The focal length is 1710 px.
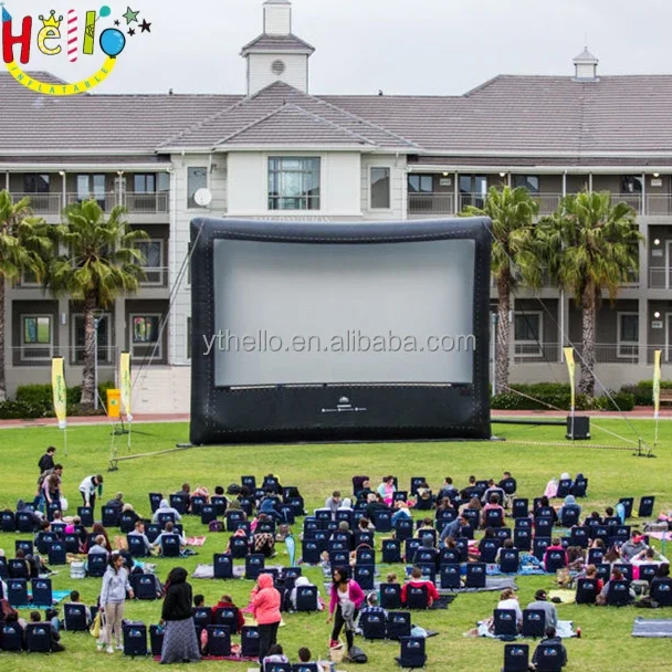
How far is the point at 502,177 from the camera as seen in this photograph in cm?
7014

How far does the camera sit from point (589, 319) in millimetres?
65984

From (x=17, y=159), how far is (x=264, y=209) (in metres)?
10.7

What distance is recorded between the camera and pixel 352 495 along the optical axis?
4286 centimetres

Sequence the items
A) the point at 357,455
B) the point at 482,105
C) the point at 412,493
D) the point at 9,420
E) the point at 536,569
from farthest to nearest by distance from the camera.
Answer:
the point at 482,105, the point at 9,420, the point at 357,455, the point at 412,493, the point at 536,569

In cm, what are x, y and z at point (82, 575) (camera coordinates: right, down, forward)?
(-474, 447, 3199)

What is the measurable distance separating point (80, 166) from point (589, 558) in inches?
1654

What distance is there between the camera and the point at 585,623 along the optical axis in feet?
90.8

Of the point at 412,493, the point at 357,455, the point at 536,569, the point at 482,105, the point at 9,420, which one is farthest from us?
the point at 482,105

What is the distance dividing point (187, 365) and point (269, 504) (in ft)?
96.4

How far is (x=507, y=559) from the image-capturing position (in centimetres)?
3193

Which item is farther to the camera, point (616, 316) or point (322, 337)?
point (616, 316)

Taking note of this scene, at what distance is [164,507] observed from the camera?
1492 inches

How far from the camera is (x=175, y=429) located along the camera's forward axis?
192 ft

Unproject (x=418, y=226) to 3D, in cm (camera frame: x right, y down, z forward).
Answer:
(161, -215, 3347)

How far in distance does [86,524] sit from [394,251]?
30.6 ft

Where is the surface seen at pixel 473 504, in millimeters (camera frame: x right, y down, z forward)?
(2989, 3661, 37199)

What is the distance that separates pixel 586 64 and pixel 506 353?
690 inches

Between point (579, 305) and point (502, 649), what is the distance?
42.7 meters

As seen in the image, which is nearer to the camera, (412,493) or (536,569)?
(536,569)

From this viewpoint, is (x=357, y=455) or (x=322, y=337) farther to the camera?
(x=357, y=455)

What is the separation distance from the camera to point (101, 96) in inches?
2916

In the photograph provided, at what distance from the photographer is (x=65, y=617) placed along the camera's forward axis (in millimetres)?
26616
